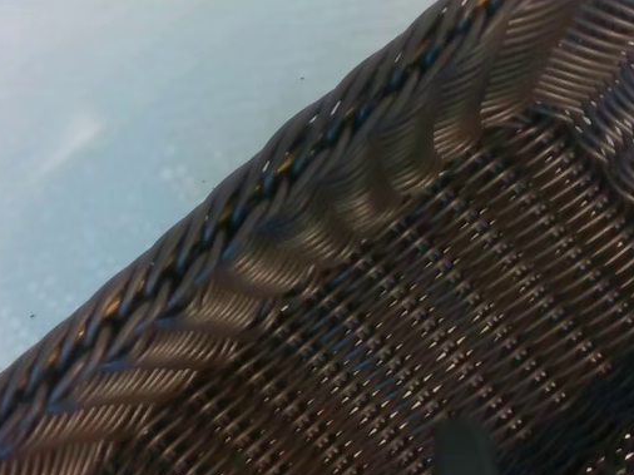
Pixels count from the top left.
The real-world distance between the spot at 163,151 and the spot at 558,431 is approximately 19.1 cm.
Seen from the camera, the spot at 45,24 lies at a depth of 24.8 cm.
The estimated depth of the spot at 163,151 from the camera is 24.7 cm.
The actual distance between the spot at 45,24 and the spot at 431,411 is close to 20.9 cm.
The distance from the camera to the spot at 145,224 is 25.0 cm.
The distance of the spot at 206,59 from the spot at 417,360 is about 14.1 cm.
